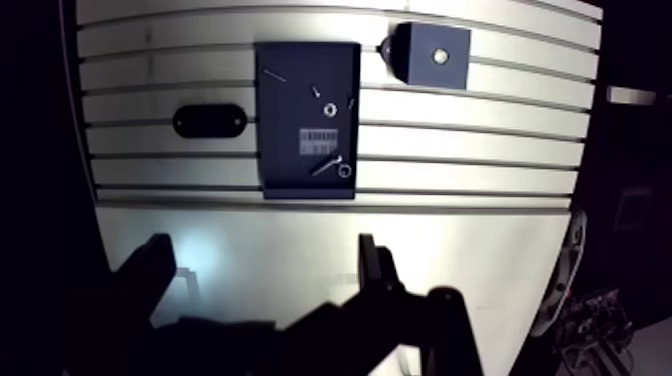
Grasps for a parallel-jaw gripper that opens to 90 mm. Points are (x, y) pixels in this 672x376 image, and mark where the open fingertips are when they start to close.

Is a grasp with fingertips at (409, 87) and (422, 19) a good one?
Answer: Yes

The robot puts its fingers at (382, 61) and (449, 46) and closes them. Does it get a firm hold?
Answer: No

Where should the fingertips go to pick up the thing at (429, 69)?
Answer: [[421, 89], [426, 18]]

